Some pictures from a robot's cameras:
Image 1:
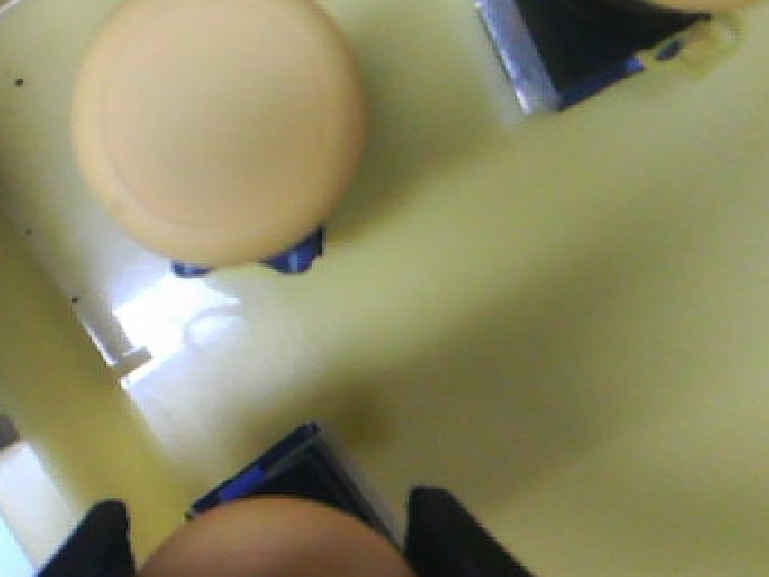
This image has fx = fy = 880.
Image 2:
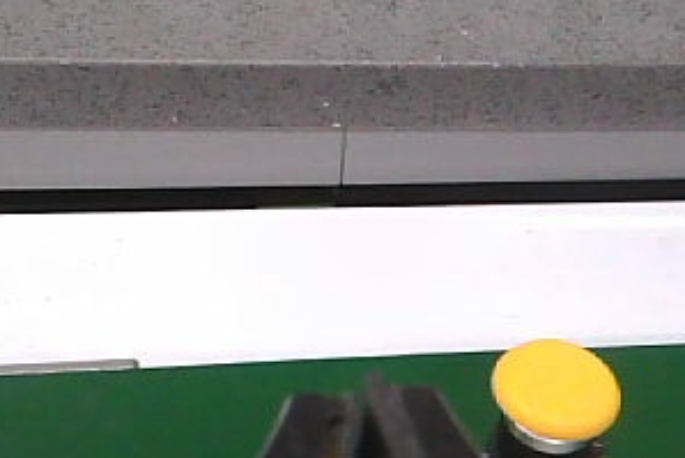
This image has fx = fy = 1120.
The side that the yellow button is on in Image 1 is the left.
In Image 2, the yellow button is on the right.
